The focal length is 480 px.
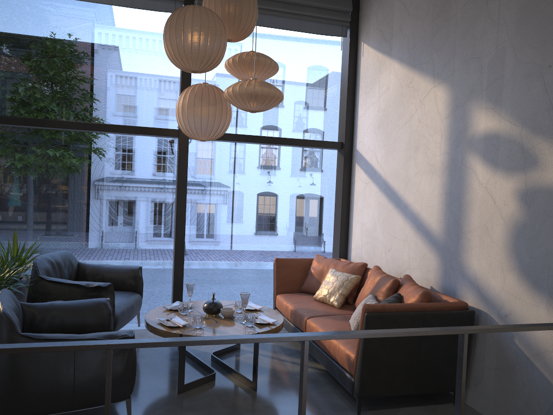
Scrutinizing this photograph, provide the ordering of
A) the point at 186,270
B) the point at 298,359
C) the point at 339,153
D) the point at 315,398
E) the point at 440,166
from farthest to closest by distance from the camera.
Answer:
the point at 339,153 > the point at 186,270 > the point at 298,359 > the point at 440,166 > the point at 315,398

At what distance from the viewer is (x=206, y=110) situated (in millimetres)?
3818

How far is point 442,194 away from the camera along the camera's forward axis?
3.75 m

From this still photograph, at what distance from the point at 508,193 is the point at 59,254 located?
146 inches

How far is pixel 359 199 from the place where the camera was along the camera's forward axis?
5.16 m

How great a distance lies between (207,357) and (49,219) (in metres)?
2.13

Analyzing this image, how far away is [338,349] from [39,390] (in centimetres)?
191

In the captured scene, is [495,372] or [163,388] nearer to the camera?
[495,372]

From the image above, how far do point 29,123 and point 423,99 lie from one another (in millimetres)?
3611

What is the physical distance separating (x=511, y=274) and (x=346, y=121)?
2789 millimetres

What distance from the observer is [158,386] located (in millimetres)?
3451

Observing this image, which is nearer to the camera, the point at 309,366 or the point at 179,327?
the point at 179,327

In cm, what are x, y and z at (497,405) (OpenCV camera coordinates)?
(143, 128, 310)

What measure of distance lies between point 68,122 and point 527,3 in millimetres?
3947

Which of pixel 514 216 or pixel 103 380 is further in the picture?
pixel 514 216

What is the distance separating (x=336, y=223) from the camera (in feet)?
18.0

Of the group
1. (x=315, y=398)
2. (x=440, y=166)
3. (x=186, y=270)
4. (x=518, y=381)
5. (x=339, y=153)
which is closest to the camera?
(x=518, y=381)

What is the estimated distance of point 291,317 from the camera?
4426 mm

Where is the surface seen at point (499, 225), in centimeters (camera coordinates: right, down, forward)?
(146, 12, 314)

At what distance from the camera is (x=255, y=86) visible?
352 cm

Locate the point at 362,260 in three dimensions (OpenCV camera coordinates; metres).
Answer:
(0.91, 0.55, 5.04)

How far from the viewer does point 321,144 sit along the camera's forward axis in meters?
5.33

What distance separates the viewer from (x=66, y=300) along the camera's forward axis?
3775 millimetres
